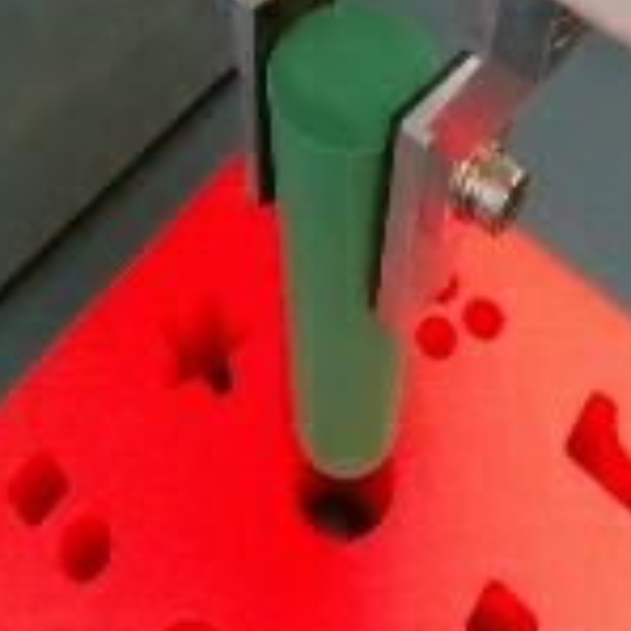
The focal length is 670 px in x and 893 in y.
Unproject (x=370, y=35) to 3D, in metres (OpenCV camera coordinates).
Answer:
(0.011, -0.040, 0.129)

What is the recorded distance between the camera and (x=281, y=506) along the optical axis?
221mm

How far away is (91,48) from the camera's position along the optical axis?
1.076ft

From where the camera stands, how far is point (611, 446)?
0.240 m

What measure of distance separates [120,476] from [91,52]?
17.8 cm

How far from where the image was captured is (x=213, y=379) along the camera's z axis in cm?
28.0

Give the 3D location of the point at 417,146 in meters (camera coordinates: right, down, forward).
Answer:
(0.016, -0.020, 0.109)

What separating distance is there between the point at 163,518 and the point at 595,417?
0.160 meters

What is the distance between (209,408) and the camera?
0.777 feet

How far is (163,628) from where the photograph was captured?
0.662 ft

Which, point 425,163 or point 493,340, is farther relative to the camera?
point 493,340

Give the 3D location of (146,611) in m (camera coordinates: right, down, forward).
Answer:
(-0.053, 0.070, 0.204)

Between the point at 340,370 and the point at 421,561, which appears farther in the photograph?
the point at 421,561

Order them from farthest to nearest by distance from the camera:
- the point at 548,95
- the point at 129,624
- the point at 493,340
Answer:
the point at 548,95 → the point at 493,340 → the point at 129,624

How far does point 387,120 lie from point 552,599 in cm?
14.4

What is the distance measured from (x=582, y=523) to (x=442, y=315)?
0.245 ft

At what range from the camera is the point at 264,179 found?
0.477 feet

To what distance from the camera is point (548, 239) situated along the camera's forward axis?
1.112 feet

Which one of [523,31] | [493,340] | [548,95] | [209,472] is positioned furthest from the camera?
[548,95]

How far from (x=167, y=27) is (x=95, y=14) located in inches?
1.50

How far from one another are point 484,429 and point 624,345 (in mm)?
64

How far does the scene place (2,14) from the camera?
0.304 meters

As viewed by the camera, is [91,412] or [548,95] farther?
[548,95]
